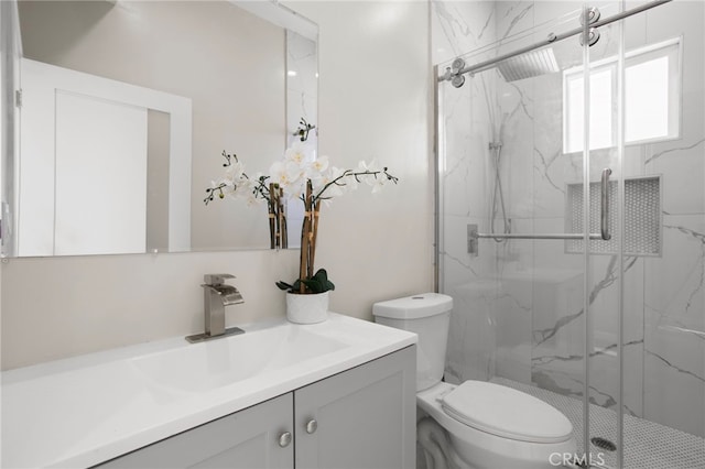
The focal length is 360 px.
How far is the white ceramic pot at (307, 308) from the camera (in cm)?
110.4
